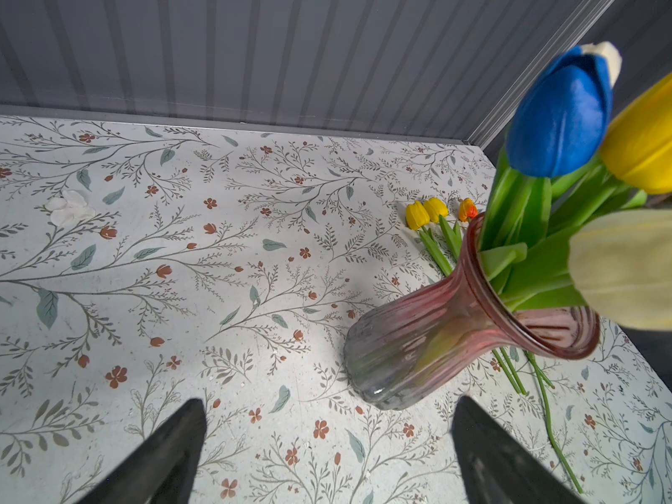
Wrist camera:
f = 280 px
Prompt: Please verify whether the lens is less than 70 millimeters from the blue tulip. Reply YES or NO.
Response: NO

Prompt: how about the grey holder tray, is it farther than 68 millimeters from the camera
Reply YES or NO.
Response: I don't see any grey holder tray in this image.

